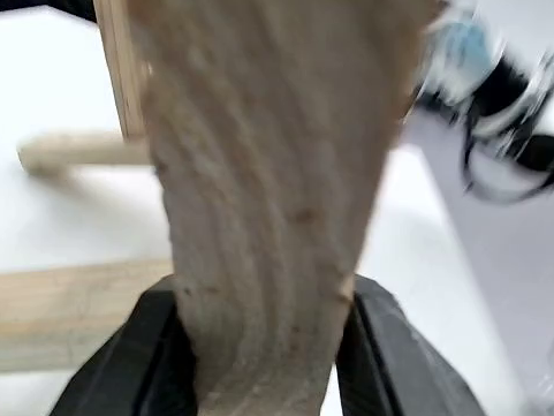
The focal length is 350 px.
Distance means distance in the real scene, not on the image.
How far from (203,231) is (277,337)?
25 millimetres

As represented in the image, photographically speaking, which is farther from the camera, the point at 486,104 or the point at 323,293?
the point at 486,104

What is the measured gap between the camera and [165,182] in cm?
5.5

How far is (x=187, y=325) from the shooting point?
0.064 metres

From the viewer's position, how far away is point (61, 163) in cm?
27.3

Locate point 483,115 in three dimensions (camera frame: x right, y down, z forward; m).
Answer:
(0.199, -0.088, 0.360)

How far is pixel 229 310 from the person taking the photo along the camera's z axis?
2.41 inches

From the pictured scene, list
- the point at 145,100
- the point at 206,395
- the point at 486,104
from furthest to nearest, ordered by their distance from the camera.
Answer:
the point at 486,104 → the point at 206,395 → the point at 145,100

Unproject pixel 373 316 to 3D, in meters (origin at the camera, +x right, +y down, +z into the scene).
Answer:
(0.019, 0.021, 0.067)

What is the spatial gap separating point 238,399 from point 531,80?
403mm

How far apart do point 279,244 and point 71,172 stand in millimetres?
301

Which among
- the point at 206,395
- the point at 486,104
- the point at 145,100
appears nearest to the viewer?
the point at 145,100

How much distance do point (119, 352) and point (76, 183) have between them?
0.896ft

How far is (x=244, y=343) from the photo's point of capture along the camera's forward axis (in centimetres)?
6.4

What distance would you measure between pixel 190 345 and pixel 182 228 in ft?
0.083

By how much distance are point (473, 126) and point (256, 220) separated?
1.254 ft

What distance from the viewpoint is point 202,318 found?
0.063 meters

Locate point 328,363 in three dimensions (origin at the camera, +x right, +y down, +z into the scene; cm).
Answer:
(1.0, 3.0, 6.6)

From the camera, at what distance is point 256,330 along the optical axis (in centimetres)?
6.3

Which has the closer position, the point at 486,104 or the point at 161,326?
the point at 161,326

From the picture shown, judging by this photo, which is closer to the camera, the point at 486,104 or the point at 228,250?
the point at 228,250

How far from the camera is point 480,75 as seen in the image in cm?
34.3

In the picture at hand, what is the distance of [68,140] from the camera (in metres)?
0.271
